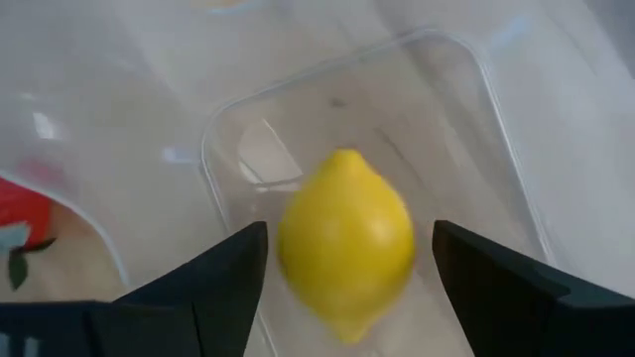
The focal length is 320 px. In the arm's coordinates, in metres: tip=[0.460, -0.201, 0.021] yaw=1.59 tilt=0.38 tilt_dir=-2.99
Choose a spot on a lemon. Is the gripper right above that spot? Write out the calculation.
Lemon: pixel (346, 241)
Going straight down, the gripper lands at: (353, 235)
Offset right in the picture ≈ -0.002 m
Offset up in the picture ≈ -0.001 m
Picture right, in the arm's axes = (cos(yaw), sin(yaw)) = (cos(1.59), sin(1.59)) = (-0.019, 1.000)
Picture up, in the arm's axes = (-sin(yaw), cos(yaw)) = (-1.000, -0.019)
Move = offset right × picture right + offset up × picture up = -0.002 × (-0.019, 1.000) + (-0.001) × (-1.000, -0.019) = (0.001, -0.002) m
New position = tip + move = (0.460, -0.201) + (0.001, -0.002) = (0.461, -0.203) m
Length of the move = √(0.001² + (-0.002)²) = 0.002 m
Lined up (within 0.02 m)? 0.002 < 0.02, so yes
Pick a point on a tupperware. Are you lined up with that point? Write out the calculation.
Tupperware: pixel (446, 130)
Going straight down, the gripper lands at: (353, 235)
Offset right in the picture ≈ 0.039 m
Offset up in the picture ≈ 0.039 m
Picture right, in the arm's axes = (cos(yaw), sin(yaw)) = (cos(1.59), sin(1.59)) = (-0.019, 1.000)
Picture up, in the arm's axes = (-sin(yaw), cos(yaw)) = (-1.000, -0.019)
Move = offset right × picture right + offset up × picture up = 0.039 × (-0.019, 1.000) + 0.039 × (-1.000, -0.019) = (-0.040, 0.038) m
New position = tip + move = (0.460, -0.201) + (-0.040, 0.038) = (0.420, -0.163) m
Length of the move = √((-0.040)² + 0.038²) = 0.055 m
Lined up (within 0.02 m)? 0.055 ≥ 0.02, so no
